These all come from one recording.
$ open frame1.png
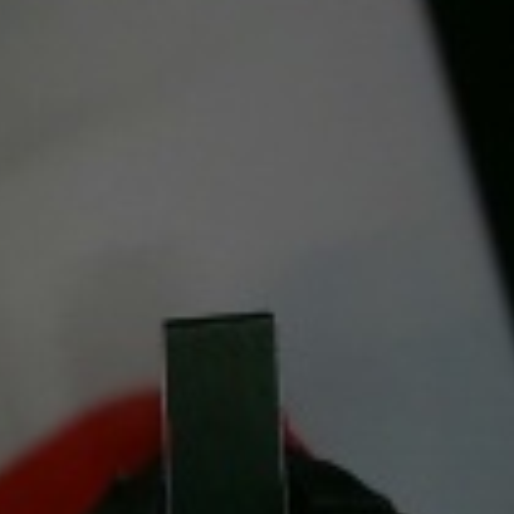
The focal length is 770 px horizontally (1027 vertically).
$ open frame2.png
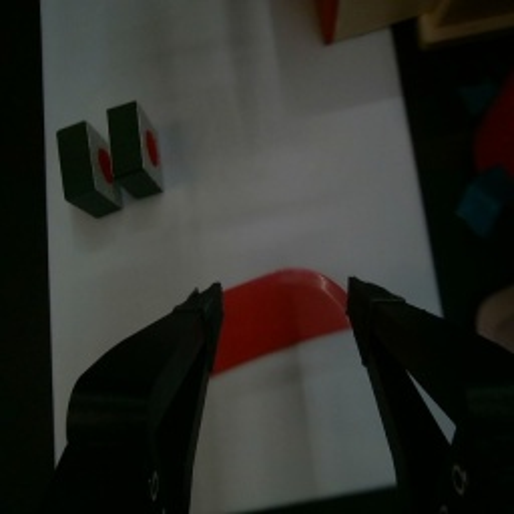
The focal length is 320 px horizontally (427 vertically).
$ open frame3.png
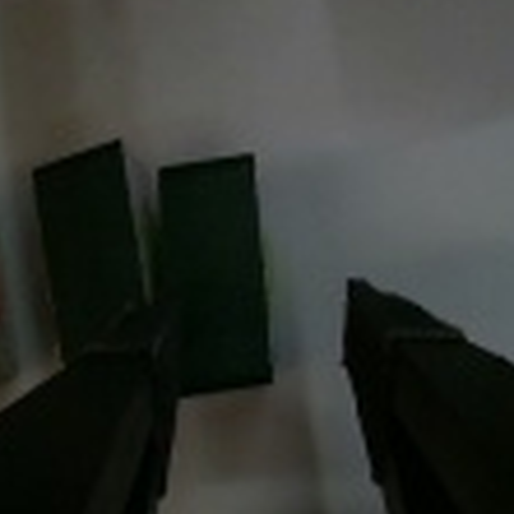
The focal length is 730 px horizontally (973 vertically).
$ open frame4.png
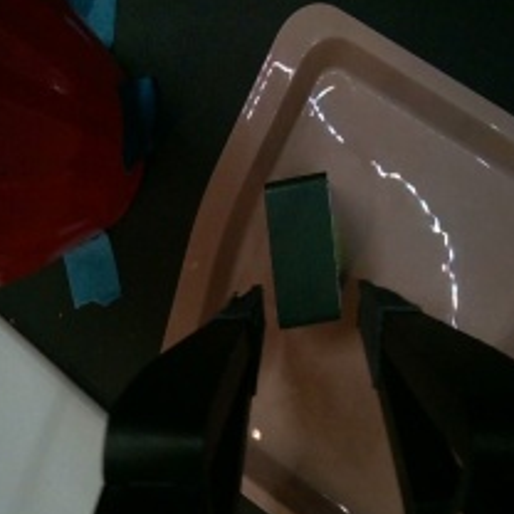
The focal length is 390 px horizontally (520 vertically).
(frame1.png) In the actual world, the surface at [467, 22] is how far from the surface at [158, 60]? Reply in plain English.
Best guess: 0.080 metres.
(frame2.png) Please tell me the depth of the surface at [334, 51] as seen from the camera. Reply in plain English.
It's 0.224 metres away.
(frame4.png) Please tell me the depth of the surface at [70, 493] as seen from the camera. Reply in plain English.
0.189 metres.
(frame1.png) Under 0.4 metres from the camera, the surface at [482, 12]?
yes
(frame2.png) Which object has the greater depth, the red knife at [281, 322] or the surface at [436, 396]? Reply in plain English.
I think the red knife at [281, 322].
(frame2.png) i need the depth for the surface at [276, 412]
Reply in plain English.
The depth is 0.199 metres.
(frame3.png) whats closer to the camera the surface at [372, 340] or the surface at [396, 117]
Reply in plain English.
That would be the surface at [372, 340].
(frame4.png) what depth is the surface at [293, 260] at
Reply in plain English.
0.127 metres or so.
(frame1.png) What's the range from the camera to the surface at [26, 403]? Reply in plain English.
About 0.187 metres from the camera.
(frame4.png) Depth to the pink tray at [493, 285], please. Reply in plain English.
Its depth is about 0.153 metres.
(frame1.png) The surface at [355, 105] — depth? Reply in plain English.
Somewhere near 0.206 metres.
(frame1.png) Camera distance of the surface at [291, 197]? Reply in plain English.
Close to 0.202 metres.
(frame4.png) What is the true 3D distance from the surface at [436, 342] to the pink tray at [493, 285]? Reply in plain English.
About 0.082 metres.
